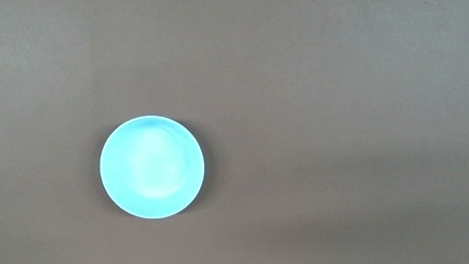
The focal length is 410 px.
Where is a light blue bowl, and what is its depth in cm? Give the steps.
Location: (152, 169)
Endpoints: (98, 167), (204, 167)
Size in pixels = 204 - 98 = 106 px
True size ≈ 12.5 cm
Distance = focal length · true size / size in pixels = 410 · 12.5 / 106 = 48.3 cm
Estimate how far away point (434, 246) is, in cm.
52.9
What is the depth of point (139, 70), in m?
0.483
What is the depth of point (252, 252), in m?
0.537
